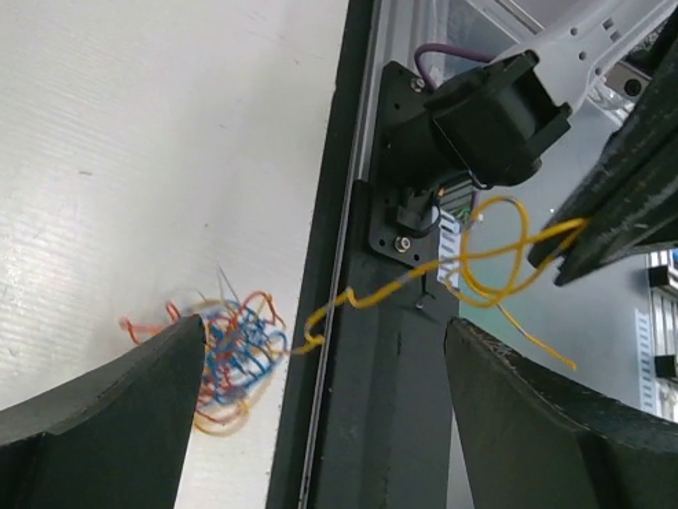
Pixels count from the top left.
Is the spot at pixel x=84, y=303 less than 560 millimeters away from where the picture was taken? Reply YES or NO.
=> YES.
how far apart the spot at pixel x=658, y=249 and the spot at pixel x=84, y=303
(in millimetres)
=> 293 millimeters.
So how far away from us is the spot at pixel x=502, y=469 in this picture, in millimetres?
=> 103 millimeters.
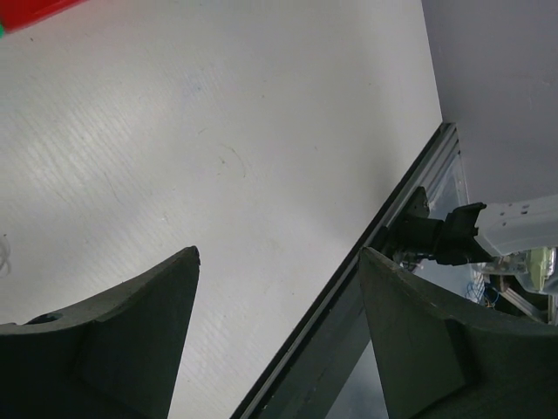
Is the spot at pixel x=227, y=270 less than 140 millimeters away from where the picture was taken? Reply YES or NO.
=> NO.
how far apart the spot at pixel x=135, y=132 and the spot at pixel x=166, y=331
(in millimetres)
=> 208 millimeters.
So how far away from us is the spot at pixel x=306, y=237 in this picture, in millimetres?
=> 435 millimeters.
